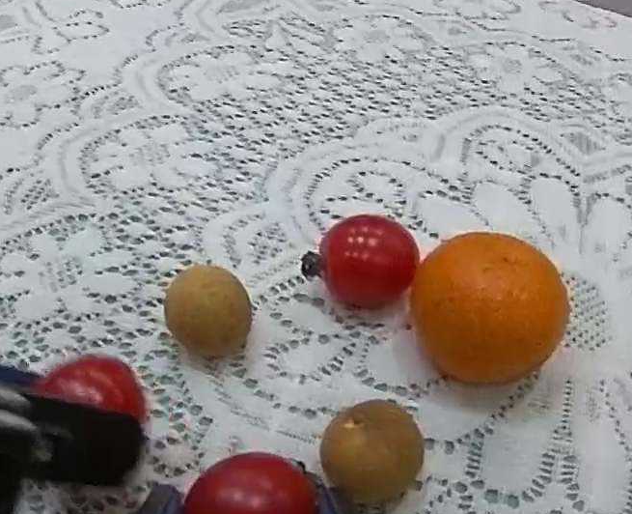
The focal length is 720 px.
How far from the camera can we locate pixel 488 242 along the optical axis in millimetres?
211

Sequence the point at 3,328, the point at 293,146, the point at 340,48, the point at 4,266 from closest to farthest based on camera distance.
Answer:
the point at 3,328, the point at 4,266, the point at 293,146, the point at 340,48

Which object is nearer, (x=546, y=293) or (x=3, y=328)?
(x=546, y=293)

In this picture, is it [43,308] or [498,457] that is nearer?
[498,457]

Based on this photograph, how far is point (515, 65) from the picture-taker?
0.376m

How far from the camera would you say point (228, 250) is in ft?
0.837

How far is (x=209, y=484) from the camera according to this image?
14.3 centimetres

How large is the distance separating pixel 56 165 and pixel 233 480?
0.193m

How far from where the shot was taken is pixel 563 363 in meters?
0.226

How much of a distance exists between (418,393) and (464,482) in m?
0.033

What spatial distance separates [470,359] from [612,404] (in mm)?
55

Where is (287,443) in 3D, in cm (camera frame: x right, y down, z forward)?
(-0.8, 5.2, 19.9)

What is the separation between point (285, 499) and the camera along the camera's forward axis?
14.1cm

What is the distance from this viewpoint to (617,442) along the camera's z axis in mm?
204

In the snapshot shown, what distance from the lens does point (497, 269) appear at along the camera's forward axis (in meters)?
0.203

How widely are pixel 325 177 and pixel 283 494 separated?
170mm

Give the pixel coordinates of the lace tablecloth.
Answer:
[67, 145]

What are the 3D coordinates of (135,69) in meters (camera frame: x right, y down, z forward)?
(-0.090, -0.097, 0.353)
